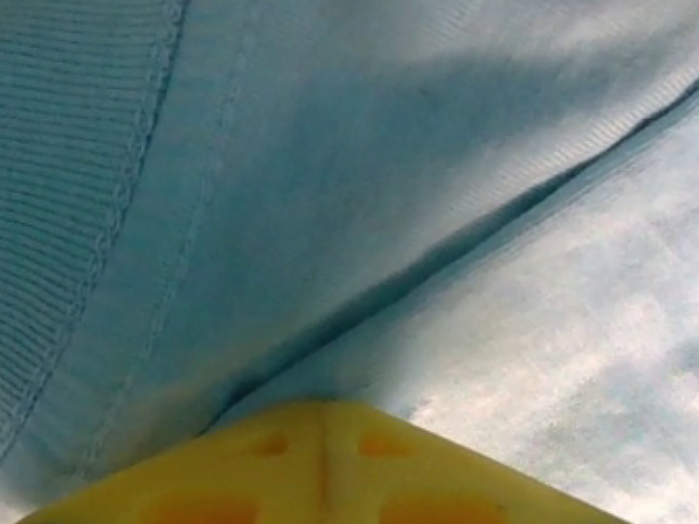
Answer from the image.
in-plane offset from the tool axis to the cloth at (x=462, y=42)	Right: 1 cm, up: 5 cm.
